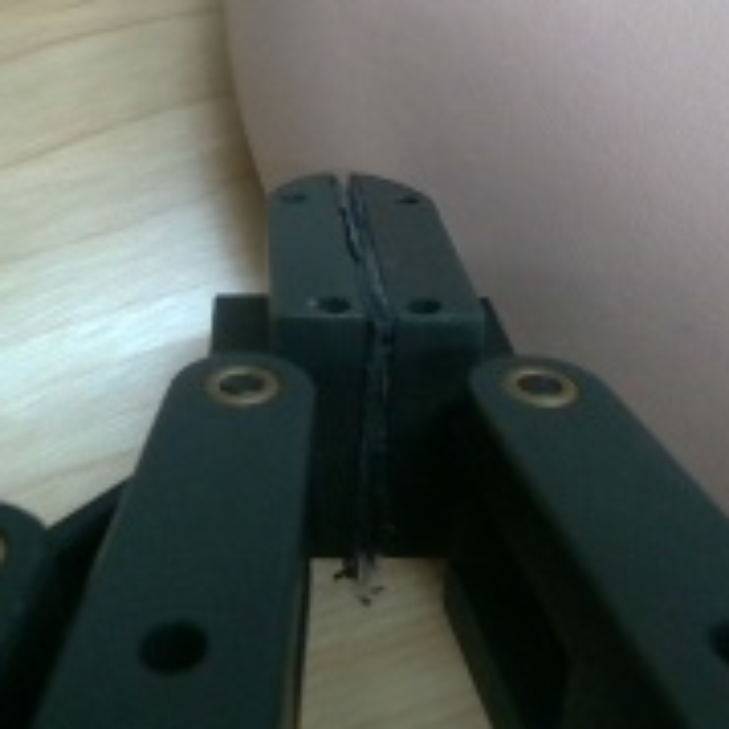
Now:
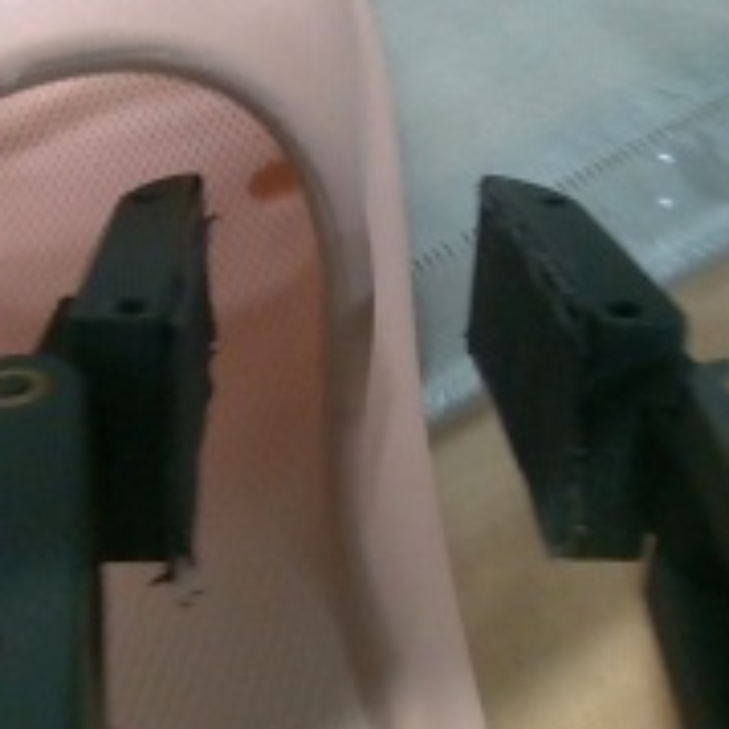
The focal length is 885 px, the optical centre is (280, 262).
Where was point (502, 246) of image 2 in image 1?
on the gripper
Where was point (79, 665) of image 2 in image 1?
on the gripper
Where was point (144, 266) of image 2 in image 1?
on the gripper
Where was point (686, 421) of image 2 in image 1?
on the gripper
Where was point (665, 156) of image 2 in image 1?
out of view
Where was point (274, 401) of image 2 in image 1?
out of view
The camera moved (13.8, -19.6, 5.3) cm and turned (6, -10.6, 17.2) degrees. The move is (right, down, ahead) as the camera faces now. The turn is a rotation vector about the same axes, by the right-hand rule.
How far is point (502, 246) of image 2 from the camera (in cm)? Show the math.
Same point in image 1: it moves with the camera, so can't triangulate
Depth by eye ≈ 9.9 cm
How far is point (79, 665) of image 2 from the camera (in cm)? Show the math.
Same point in image 1: it moves with the camera, so can't triangulate
Depth by eye ≈ 4.9 cm
